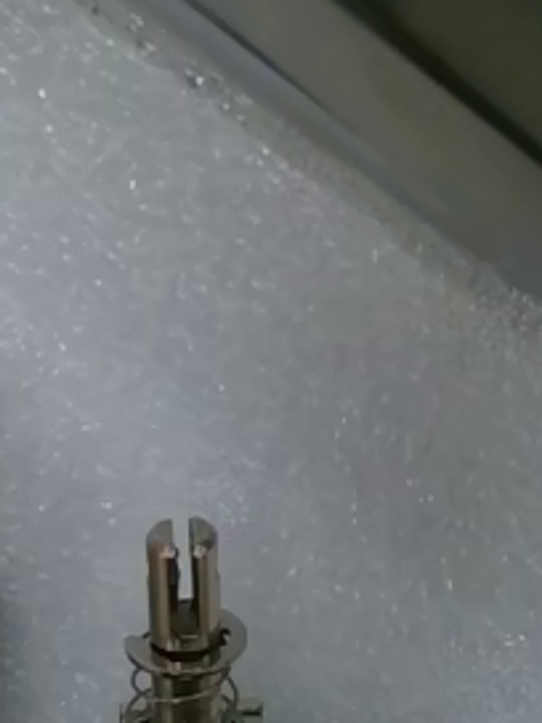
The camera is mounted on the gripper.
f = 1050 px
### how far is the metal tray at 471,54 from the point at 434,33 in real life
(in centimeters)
0.3 centimeters

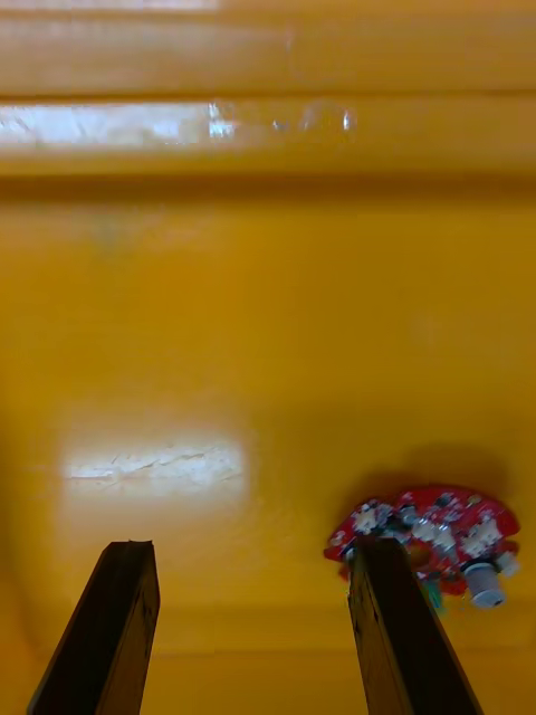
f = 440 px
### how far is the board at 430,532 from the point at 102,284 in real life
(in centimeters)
18.3 centimeters

